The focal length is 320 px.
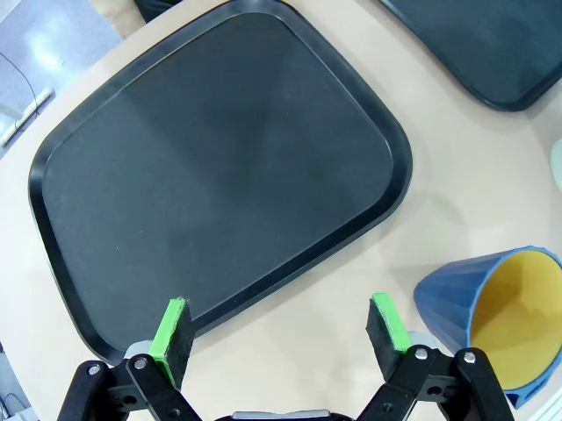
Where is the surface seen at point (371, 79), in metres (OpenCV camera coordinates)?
(0.083, -0.126, 0.265)

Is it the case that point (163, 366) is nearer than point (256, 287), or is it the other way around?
point (163, 366)

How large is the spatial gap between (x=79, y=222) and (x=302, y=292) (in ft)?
0.746

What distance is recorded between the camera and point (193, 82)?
281mm

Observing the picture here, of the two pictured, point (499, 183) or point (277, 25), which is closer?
point (499, 183)

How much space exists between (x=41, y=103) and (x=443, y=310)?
1980 millimetres

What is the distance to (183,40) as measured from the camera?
0.287 metres

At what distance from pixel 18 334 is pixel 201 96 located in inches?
14.12

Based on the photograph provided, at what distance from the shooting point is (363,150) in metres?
0.254

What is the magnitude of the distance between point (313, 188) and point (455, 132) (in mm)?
142

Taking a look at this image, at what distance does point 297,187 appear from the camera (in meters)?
0.256

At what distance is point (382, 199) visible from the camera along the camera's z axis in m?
0.246

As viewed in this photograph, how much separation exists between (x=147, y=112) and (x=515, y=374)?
0.359 metres

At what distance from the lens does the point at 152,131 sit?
0.914 feet

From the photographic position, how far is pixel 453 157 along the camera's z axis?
248mm

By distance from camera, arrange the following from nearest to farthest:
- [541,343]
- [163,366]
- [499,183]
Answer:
[163,366] < [541,343] < [499,183]

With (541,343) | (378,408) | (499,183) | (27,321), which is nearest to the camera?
(378,408)

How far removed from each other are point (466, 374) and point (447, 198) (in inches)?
7.72

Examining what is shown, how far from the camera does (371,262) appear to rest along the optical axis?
24.6cm

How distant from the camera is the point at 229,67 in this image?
10.95 inches

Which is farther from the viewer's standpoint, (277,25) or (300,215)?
(277,25)

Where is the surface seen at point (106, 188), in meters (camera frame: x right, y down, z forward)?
(-0.168, -0.027, 0.276)

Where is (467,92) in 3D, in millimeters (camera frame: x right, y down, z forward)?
(181, -120, 254)
